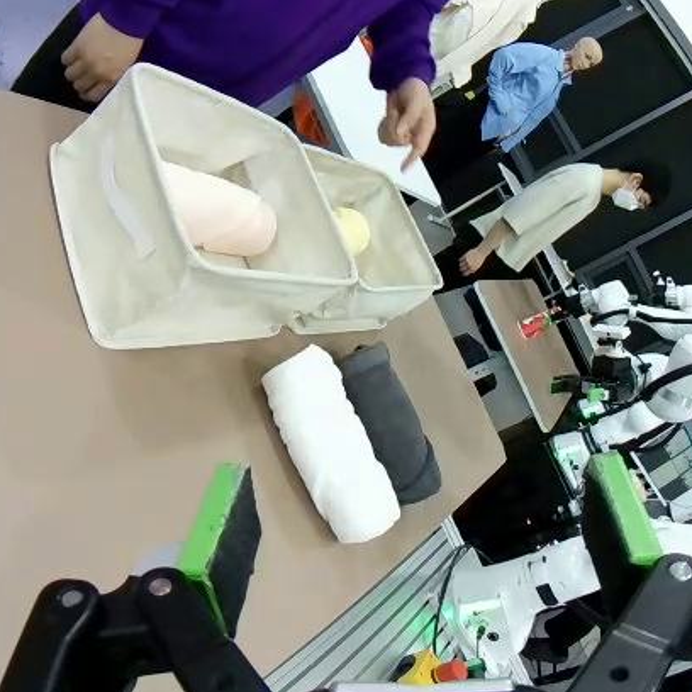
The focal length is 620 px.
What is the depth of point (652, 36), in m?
4.061
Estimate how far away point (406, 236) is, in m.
0.992
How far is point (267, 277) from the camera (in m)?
0.522
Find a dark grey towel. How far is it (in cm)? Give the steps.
Pixel: (377, 397)
Edge pixels: (356, 349), (425, 497)
Apparent size = sqrt((425 - 356)^2 + (497 - 349)^2) = 163 px
Real size ≈ 20.4 cm
Depth = focal length * real size / apparent size = 620 * 20.4 / 163 = 77.6 cm
